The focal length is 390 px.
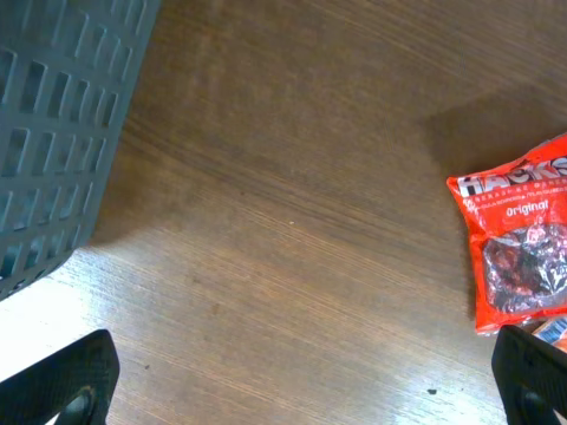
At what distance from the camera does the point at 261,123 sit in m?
0.345

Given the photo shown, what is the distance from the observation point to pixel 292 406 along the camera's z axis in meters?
0.365

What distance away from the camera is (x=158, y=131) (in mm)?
356

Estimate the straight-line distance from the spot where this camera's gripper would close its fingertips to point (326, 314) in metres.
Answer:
0.268

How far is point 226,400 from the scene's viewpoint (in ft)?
1.220

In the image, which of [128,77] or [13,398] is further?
[128,77]

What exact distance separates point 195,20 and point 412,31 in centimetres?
19.1

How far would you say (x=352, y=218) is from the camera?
34.3 cm

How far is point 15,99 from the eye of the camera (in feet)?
0.663

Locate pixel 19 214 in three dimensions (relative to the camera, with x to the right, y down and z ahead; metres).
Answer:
(-0.160, 0.001, 0.243)

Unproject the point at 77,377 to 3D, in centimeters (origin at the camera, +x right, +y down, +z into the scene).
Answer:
(-4.2, 3.4, 8.1)

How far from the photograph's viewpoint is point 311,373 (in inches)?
14.18

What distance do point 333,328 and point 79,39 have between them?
295 millimetres

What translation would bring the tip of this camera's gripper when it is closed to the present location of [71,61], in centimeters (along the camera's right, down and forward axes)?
(-13.1, -12.4, 14.1)

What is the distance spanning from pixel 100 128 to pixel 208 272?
0.152m

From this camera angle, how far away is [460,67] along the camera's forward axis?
322 mm

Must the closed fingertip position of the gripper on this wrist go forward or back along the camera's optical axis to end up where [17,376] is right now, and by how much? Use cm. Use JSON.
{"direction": "back", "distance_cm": 2.3}

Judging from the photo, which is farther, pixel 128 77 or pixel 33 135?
pixel 128 77

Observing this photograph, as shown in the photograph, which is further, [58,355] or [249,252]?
[249,252]

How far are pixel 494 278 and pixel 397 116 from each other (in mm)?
161

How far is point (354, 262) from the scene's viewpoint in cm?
34.6

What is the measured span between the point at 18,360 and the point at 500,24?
1.798ft

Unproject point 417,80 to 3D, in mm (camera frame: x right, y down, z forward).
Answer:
(117, -115, 327)

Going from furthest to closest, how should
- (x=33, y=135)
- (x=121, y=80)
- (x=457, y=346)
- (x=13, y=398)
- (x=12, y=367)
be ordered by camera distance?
(x=12, y=367), (x=457, y=346), (x=121, y=80), (x=33, y=135), (x=13, y=398)

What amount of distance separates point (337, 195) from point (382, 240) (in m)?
0.057

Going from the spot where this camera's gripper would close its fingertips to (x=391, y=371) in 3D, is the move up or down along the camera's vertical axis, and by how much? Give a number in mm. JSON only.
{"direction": "down", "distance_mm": 115}

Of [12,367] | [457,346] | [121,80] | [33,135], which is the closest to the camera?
[33,135]
